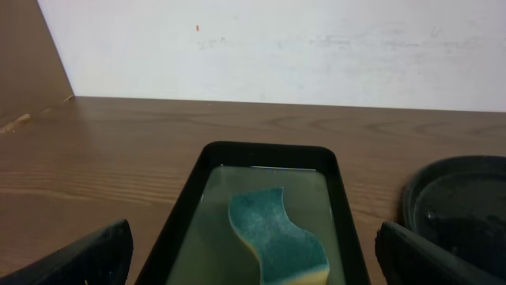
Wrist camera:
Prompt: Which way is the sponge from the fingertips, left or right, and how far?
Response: right by 1.2 in

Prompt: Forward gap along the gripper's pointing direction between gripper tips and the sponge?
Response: approximately 4.1 in

